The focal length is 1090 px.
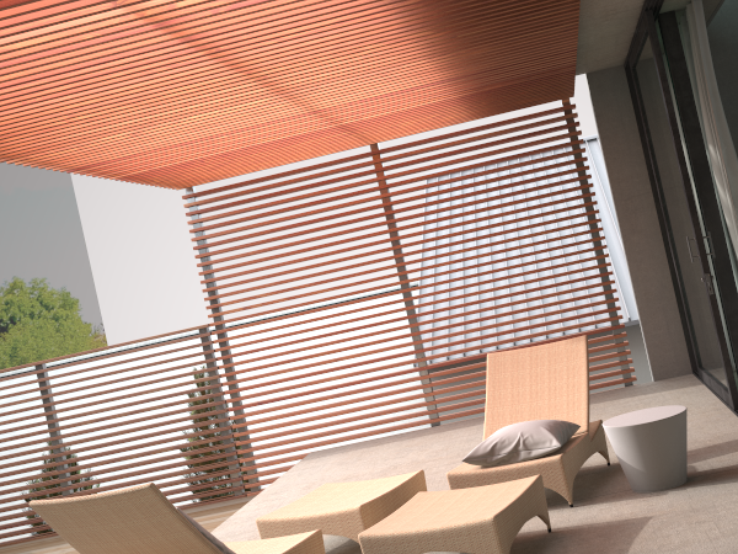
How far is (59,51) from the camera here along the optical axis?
512 centimetres

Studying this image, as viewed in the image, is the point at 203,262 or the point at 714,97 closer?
the point at 714,97

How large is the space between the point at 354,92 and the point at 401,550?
3616 mm

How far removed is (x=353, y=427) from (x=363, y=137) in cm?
283

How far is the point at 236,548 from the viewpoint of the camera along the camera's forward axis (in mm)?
5593

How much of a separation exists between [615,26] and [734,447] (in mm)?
3413

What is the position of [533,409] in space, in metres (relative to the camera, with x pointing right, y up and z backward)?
(1.03, -0.83, -6.79)

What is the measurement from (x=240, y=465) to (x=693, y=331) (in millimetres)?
5044

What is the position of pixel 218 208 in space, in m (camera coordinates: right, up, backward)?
(-1.47, 0.67, -10.82)

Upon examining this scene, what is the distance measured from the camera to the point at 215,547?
479 cm

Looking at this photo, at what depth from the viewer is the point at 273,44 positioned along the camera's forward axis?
5.77 m

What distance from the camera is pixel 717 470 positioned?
5.96 m

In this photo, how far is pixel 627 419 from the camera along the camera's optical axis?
598cm

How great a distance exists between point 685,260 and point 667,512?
148 inches

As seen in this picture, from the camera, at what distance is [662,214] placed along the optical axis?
32.8ft

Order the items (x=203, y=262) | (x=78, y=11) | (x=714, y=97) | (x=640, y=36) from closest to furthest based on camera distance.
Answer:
1. (x=78, y=11)
2. (x=714, y=97)
3. (x=640, y=36)
4. (x=203, y=262)

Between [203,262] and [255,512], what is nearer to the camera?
[255,512]

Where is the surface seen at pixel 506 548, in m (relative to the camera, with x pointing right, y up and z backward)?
(0.62, -1.23, -4.90)

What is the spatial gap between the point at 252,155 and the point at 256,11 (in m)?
4.54

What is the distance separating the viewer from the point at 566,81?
29.8ft

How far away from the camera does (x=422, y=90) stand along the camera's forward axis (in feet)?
26.5

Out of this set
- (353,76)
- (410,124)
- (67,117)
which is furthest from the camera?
(410,124)

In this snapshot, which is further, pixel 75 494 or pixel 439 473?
pixel 75 494
